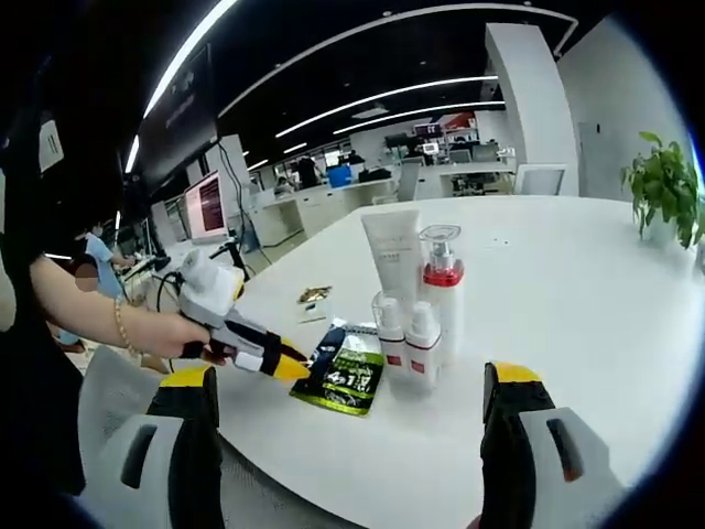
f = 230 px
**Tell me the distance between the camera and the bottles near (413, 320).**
0.6 ft

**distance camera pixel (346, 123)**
17.4 ft

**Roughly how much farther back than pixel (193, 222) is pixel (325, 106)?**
11.4 ft

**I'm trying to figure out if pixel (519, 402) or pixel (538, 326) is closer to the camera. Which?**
Pixel (519, 402)

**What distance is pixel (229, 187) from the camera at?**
12.6 ft

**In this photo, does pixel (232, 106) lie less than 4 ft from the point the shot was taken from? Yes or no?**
No

